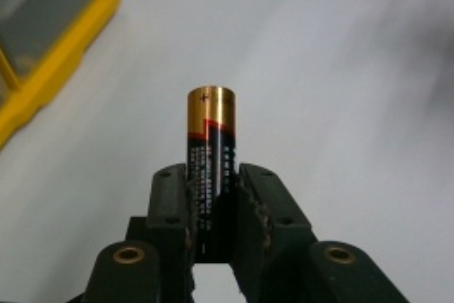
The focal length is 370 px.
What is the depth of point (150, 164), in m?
0.288
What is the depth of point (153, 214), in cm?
7.8
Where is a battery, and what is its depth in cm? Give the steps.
Position in the image: (210, 100)
Opposite edges: (211, 86), (211, 228)
Apparent size = 228 − 86 = 142 px
Physical size ≈ 3.5 cm
Distance = focal length × physical size ÷ apparent size = 370 × 3.5 ÷ 142 = 9.1 cm
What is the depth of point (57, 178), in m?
0.280
